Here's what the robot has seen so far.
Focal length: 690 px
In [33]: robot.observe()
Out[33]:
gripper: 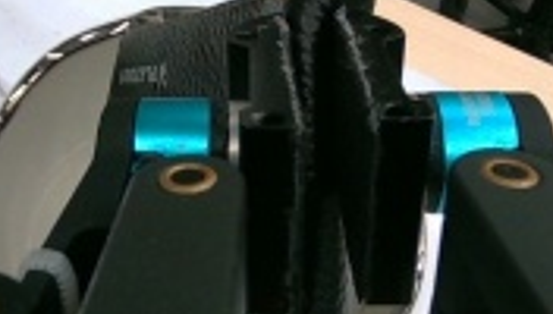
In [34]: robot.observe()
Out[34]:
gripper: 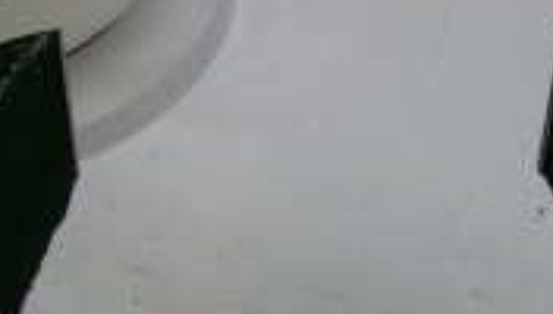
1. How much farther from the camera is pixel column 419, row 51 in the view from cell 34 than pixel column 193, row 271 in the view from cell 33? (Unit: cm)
18.9 centimeters
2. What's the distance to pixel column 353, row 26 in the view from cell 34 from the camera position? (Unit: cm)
about 26.4 centimeters
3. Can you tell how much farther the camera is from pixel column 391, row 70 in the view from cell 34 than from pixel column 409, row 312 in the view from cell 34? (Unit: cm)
about 5.5 centimeters
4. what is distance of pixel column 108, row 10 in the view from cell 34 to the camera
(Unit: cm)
about 22.9 centimeters
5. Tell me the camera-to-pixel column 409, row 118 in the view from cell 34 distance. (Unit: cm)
about 23.4 centimeters
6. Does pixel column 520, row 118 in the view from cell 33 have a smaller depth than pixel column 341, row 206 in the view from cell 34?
yes
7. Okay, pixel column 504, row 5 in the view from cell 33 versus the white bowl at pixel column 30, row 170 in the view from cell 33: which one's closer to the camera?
the white bowl at pixel column 30, row 170 in the view from cell 33
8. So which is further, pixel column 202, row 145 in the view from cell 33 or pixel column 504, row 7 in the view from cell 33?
pixel column 504, row 7 in the view from cell 33
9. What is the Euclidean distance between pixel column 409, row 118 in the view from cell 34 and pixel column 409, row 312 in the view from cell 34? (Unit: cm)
about 7.0 centimeters
